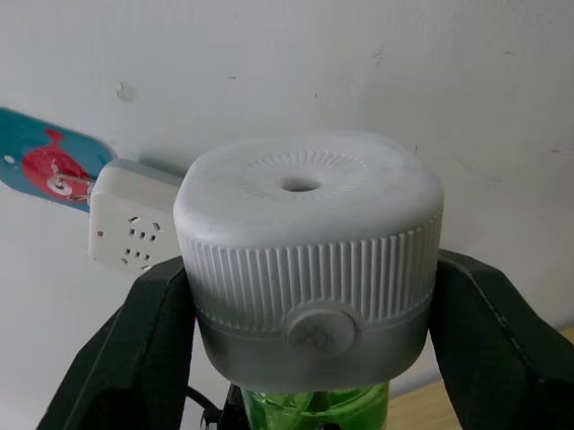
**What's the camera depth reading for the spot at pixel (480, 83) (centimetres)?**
17.3 centimetres

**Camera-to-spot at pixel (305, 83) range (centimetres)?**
18.1 centimetres

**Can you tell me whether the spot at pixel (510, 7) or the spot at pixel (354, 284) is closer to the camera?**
the spot at pixel (354, 284)

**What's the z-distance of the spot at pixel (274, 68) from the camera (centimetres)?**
17.7 centimetres

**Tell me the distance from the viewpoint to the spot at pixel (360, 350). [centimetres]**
8.1 centimetres

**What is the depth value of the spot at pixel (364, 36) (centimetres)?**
16.3 centimetres

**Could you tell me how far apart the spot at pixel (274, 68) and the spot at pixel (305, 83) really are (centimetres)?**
1.6 centimetres

